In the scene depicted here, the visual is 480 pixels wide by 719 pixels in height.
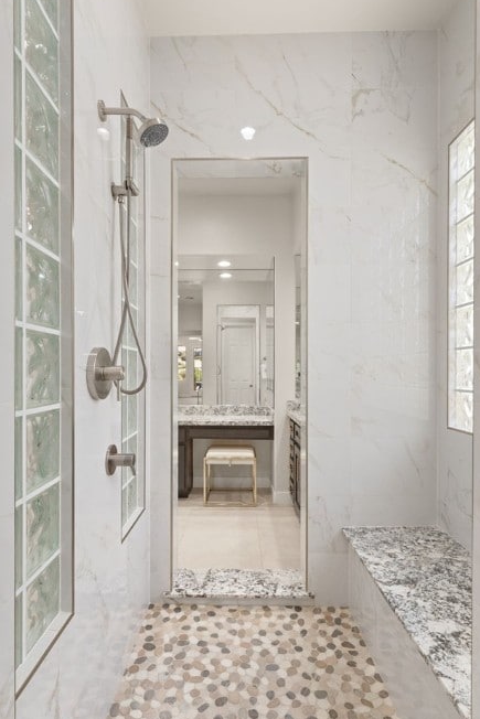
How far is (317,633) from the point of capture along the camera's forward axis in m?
2.02

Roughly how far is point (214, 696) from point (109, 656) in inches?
16.0

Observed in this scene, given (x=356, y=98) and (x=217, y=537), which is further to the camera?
(x=217, y=537)

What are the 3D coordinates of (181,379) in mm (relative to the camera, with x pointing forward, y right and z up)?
(4447, -565, -201)

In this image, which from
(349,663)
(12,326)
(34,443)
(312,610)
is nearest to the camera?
(12,326)

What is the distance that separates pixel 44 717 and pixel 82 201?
1312mm

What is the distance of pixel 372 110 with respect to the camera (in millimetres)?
2319

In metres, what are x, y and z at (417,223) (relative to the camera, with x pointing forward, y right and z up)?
(2.34, 0.89, 0.68)

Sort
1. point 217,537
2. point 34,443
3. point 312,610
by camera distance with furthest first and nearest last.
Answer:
point 217,537 > point 312,610 > point 34,443

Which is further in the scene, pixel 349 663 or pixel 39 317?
pixel 349 663

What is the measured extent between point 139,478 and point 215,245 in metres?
2.36

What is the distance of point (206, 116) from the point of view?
7.65 feet

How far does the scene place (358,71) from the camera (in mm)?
2323

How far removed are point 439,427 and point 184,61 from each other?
2.23 m

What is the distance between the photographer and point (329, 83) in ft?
7.61

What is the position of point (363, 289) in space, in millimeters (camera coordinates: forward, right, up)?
(2316, 617, 348)

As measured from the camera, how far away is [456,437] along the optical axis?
216 cm

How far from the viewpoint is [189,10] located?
2.20m

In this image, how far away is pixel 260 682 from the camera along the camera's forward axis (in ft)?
5.57

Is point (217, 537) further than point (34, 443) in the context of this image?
Yes

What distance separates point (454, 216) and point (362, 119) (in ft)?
2.16

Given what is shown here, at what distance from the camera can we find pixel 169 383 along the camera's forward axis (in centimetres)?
233

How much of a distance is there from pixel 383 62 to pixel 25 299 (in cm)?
220
